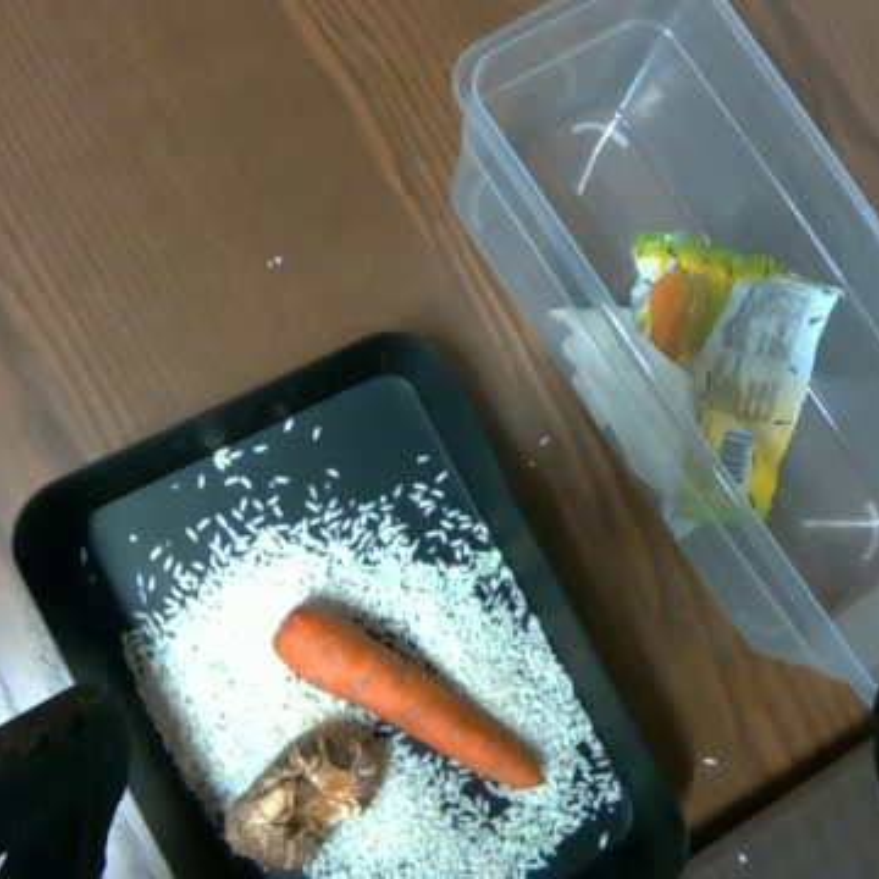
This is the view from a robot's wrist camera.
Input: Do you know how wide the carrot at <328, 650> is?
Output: 2.5 centimetres, roughly.
